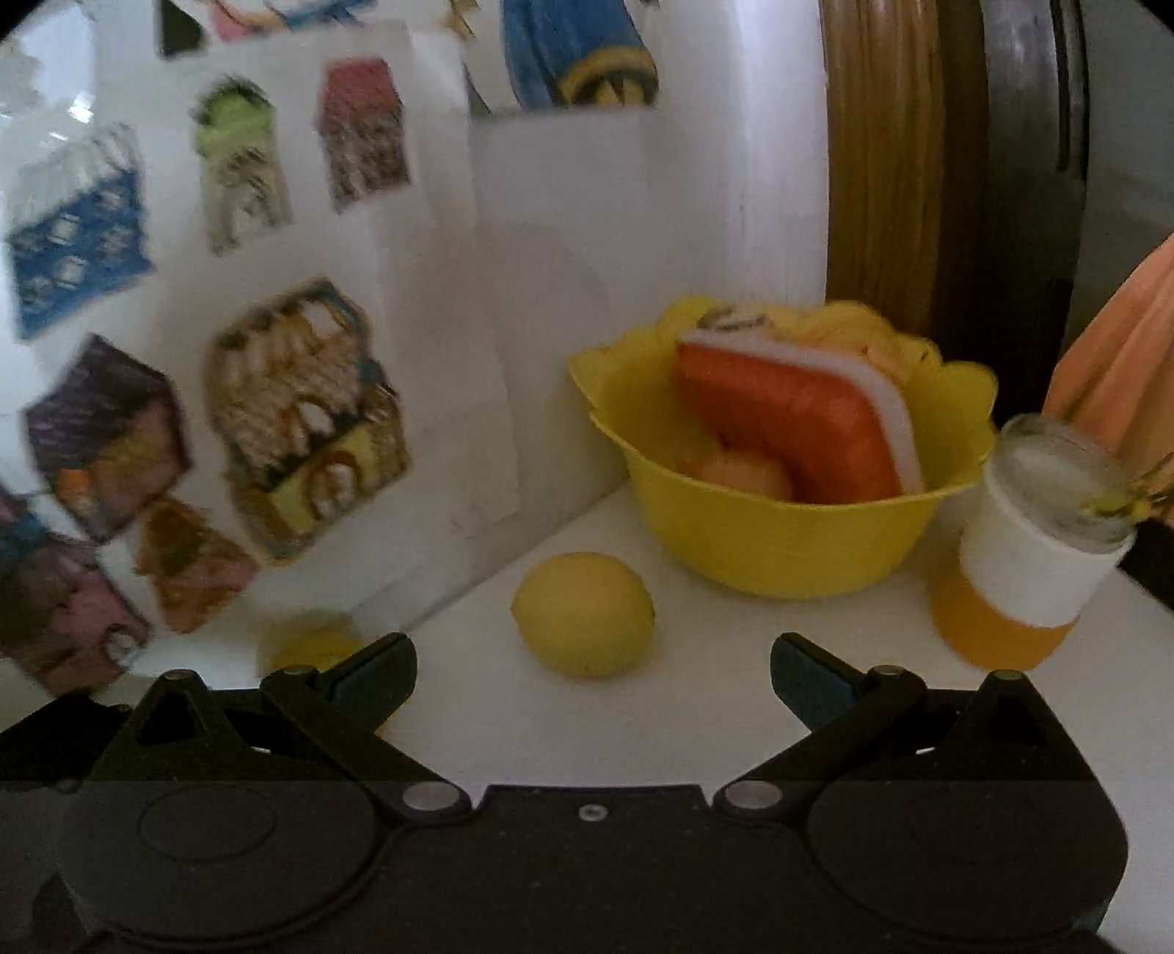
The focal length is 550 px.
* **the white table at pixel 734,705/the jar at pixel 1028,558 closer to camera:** jar
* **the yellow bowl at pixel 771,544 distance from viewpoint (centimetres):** 21.3
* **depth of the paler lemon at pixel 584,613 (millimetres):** 225
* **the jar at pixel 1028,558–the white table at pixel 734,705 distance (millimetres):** 144
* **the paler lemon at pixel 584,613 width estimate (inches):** 2.3
